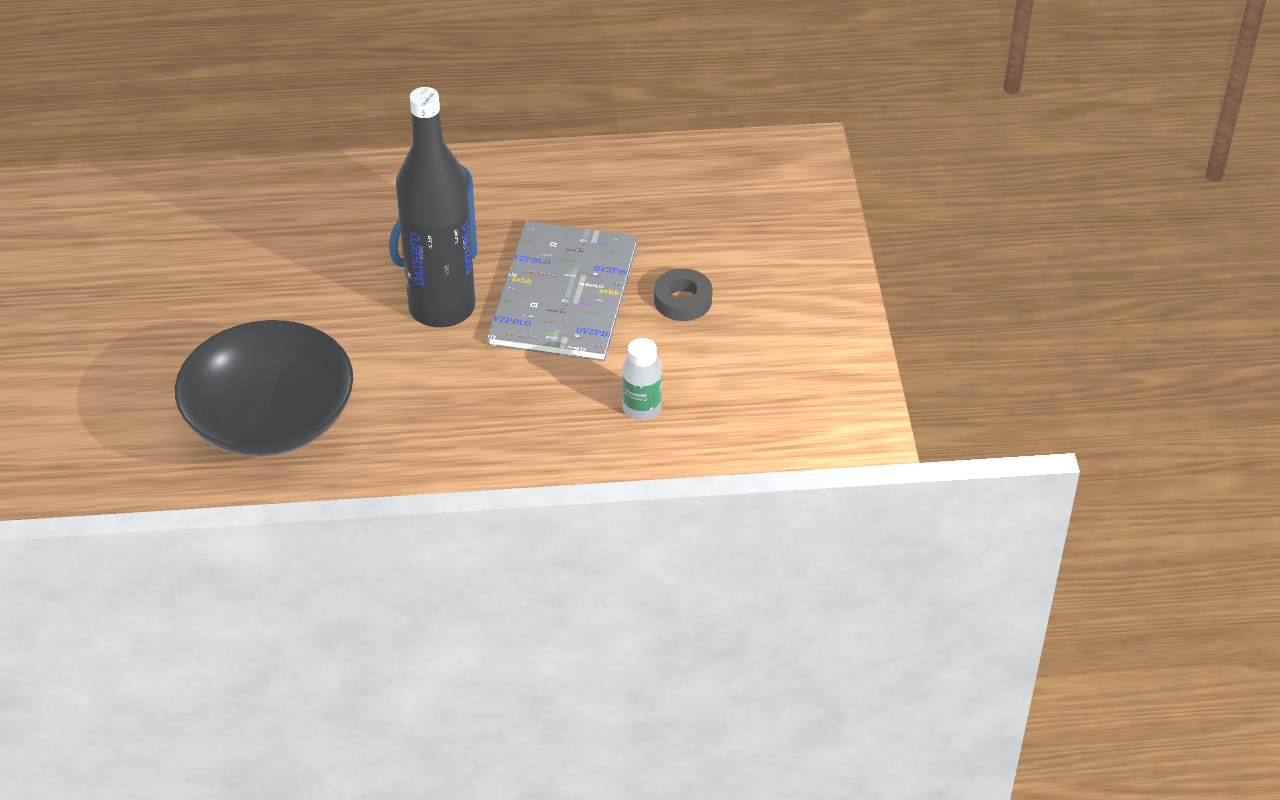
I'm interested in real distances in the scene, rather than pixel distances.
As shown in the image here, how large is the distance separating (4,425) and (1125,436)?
5.445 feet

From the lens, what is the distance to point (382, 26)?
4.041 m

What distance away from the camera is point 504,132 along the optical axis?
12.618 feet

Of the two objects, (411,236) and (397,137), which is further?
(397,137)

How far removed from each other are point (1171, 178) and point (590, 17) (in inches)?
41.22

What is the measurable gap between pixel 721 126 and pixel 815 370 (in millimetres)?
1387

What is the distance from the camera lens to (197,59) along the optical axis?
3.977 m

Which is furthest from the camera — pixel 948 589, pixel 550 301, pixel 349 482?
pixel 550 301

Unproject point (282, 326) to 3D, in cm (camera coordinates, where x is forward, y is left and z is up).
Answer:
(251.7, 39.0, 8.0)

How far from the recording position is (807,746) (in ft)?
6.728

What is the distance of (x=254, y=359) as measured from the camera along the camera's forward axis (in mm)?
2523

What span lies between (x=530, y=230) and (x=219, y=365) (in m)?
0.403

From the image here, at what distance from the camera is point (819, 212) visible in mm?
2716

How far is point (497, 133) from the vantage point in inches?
151.34

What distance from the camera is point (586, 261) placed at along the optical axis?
2.639 m

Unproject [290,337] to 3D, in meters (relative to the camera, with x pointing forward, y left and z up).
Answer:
(2.521, 0.382, 0.068)

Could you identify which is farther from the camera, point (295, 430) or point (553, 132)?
point (553, 132)
